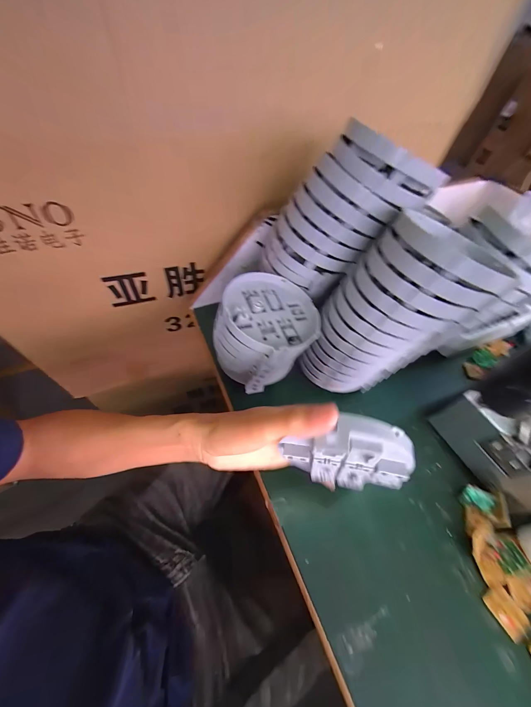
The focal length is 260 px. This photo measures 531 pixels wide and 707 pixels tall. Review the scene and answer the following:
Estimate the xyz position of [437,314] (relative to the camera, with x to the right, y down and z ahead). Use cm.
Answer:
(14.1, -3.2, 21.6)

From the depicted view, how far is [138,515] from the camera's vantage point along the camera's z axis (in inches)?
16.55

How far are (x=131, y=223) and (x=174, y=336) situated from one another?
207 mm

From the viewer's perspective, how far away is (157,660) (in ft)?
1.019

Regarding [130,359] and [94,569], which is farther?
[130,359]

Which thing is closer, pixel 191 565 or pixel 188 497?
pixel 191 565

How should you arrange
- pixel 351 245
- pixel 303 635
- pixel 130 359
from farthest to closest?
pixel 130 359 → pixel 303 635 → pixel 351 245

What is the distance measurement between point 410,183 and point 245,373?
244 mm

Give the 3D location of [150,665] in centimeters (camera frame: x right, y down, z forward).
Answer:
(-13.1, 35.6, 29.9)

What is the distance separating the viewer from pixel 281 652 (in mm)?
369

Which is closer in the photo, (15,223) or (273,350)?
(273,350)

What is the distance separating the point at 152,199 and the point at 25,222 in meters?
0.157

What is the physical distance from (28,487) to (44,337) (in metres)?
0.781

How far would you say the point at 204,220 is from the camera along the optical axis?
1.416 feet

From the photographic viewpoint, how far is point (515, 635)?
23.1cm

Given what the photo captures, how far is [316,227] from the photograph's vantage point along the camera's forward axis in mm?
260

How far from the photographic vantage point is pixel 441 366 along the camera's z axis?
1.276 feet

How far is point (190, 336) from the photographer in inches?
21.63

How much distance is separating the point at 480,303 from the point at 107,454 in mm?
372

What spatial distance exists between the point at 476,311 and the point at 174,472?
49.0 cm

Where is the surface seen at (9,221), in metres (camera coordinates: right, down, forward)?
(-0.275, -0.142, 0.282)

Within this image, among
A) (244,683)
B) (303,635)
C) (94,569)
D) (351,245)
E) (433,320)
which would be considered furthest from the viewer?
(303,635)

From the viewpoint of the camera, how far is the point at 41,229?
0.985ft
